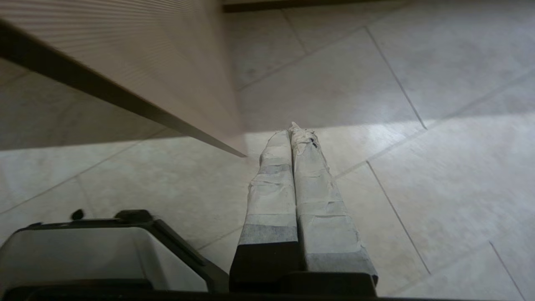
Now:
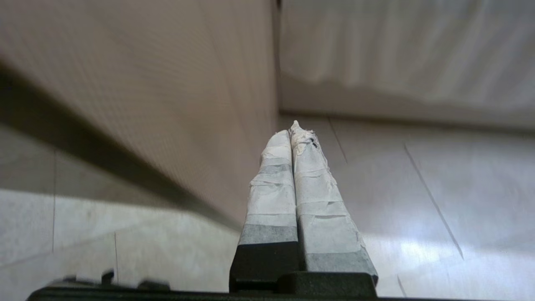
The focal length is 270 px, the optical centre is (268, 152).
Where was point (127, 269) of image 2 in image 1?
[102, 206]
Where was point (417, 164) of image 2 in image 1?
[380, 43]
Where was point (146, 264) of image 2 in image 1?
[119, 197]
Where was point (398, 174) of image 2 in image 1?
[361, 58]
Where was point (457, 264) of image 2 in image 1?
[420, 136]
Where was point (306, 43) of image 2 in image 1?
out of view
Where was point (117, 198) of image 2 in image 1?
[66, 140]
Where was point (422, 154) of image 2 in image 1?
[385, 32]
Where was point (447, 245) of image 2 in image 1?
[411, 122]
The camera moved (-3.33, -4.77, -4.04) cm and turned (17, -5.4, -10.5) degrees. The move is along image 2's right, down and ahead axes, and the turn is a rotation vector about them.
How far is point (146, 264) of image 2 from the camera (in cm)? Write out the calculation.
In image 1: (119, 197)
Lens distortion: small
Without the rotation = (119, 197) rotated by (-17, 5.4, 10.5) degrees = (127, 253)
Shift in x = 127 - 146 = -19 px
Pixels from centre = 127 - 268 = -141 px
Depth = (focal length * move right - pixels from centre * move ahead) / shift = (270 * (-3.33) - (-141) * (-4.04)) / (-19) = (-899.1 - 569.64) / (-19) = -1468.74 / (-19) = 77.3 cm
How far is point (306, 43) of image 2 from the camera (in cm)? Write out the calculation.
In image 1: out of view, so can't triangulate
Depth by eye ≈ 58.6 cm
